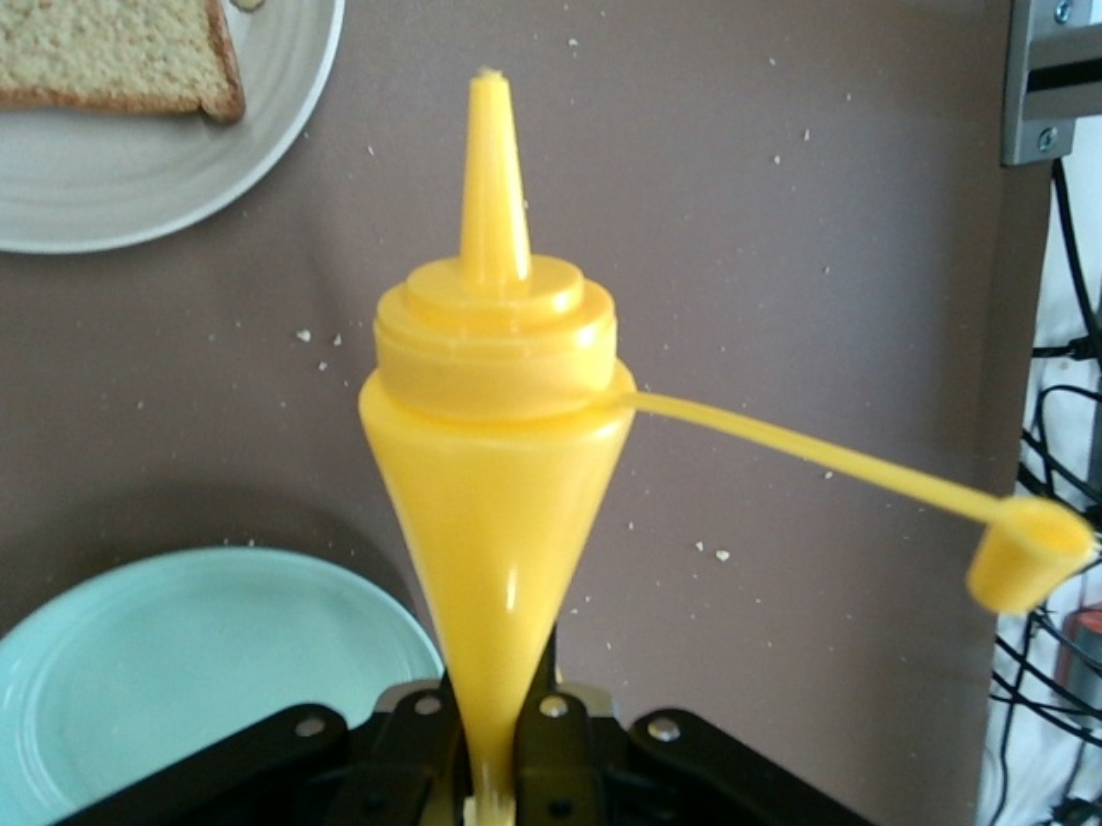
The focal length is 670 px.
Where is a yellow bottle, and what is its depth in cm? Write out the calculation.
Position in the image: (495, 448)
Opposite edges: (384, 479), (629, 408)
Apparent size = √((629 - 384)² + (479 - 408)²) = 255 px
True size ≈ 4.0 cm
Depth = focal length · true size / apparent size = 670 · 4.0 / 255 = 10.5 cm
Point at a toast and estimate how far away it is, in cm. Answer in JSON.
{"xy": [97, 55], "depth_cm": 20.8}
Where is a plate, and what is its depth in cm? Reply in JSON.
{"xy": [174, 649], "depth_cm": 28.9}
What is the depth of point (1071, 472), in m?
0.449
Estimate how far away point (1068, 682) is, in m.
0.525
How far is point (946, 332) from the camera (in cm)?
38.2
